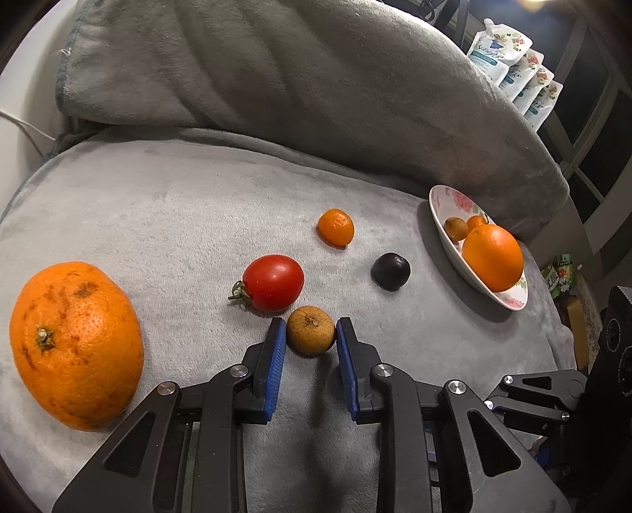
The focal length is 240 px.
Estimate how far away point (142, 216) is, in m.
0.136
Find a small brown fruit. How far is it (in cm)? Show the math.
Location: (311, 330)
Edges: (309, 306), (312, 357)
Span in pixels = sqrt((312 - 309)^2 + (357 - 306)^2) = 51 px
Actual span ≈ 2.7 cm
Depth = focal length * actual span / span in pixels = 240 * 2.7 / 51 = 12.7 cm
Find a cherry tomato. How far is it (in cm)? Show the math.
Location: (273, 282)
Edges: (257, 311), (282, 255)
Span in pixels = sqrt((282 - 257)^2 + (311 - 255)^2) = 61 px
Actual span ≈ 3.2 cm
Depth = focal length * actual span / span in pixels = 240 * 3.2 / 61 = 12.6 cm
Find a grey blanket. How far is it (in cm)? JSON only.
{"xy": [158, 205], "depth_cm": 14.6}
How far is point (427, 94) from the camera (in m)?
0.173
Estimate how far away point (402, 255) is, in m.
0.202
